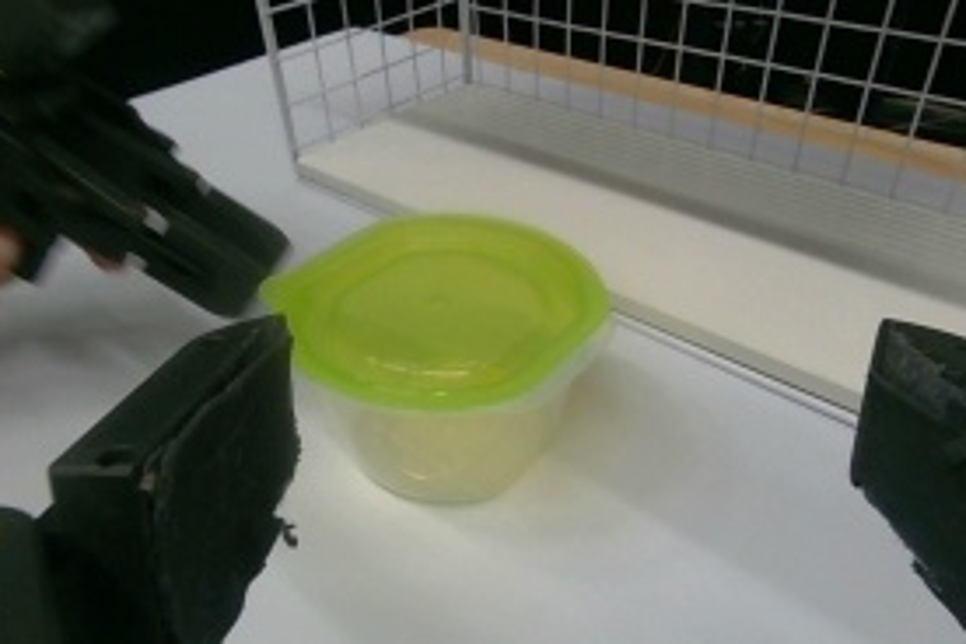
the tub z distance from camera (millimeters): 237
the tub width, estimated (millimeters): 96
